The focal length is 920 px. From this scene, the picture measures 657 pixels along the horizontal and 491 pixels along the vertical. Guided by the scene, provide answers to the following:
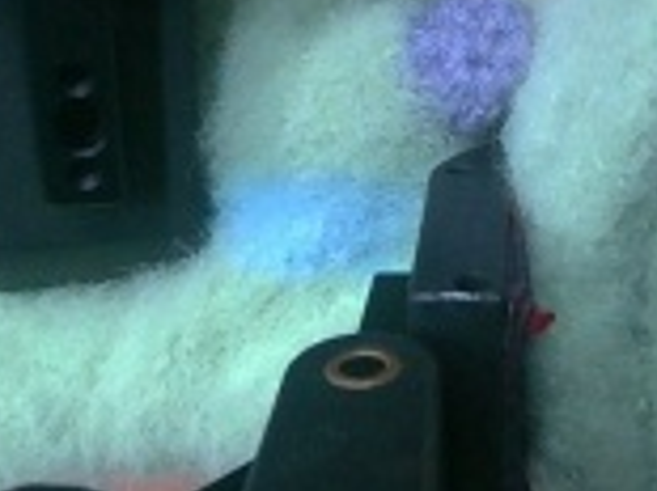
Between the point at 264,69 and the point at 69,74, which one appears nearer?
the point at 69,74

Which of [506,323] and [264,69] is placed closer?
[506,323]

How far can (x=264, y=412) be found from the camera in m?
0.095

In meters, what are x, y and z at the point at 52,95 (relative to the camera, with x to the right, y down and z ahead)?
(-0.024, -0.014, 0.088)

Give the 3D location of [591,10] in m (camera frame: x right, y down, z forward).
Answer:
(0.027, -0.024, 0.092)

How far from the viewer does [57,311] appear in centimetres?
10.6

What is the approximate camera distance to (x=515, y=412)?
78 mm

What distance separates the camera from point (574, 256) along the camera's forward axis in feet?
0.271

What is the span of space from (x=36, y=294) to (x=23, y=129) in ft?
0.077

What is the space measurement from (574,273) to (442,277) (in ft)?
0.049

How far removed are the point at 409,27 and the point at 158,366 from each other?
0.045 metres

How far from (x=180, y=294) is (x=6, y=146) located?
2.2 centimetres

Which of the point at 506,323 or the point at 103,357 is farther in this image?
the point at 103,357

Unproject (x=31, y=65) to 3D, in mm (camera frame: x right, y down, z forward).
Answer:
(-26, -16, 87)

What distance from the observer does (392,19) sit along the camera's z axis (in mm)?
105

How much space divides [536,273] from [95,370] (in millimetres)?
48

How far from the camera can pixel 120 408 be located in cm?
10.1

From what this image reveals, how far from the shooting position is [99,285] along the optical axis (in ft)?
0.345

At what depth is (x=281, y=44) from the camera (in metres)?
0.109

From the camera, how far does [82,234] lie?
10.1 cm

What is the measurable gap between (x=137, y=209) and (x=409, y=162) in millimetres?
28
